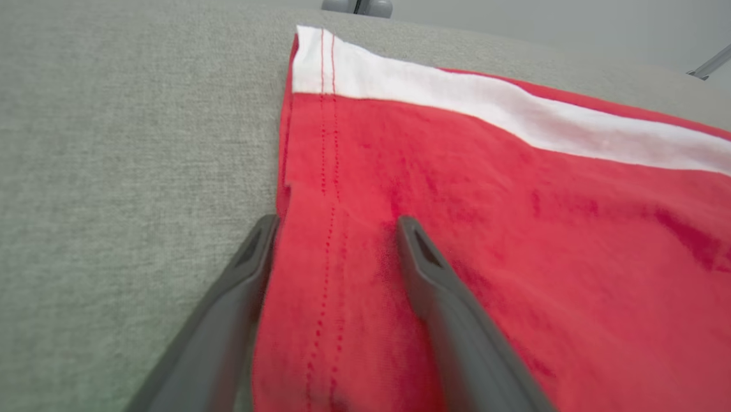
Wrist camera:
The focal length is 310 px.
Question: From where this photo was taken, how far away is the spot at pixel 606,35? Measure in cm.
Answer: 64.5 cm

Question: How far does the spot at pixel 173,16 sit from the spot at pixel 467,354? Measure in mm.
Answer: 192 mm

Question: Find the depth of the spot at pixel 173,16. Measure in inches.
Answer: 5.9 in

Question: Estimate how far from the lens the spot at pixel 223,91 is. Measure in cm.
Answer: 13.0 cm

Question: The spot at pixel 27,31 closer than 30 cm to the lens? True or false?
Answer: true

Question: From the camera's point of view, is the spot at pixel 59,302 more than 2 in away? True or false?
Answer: true

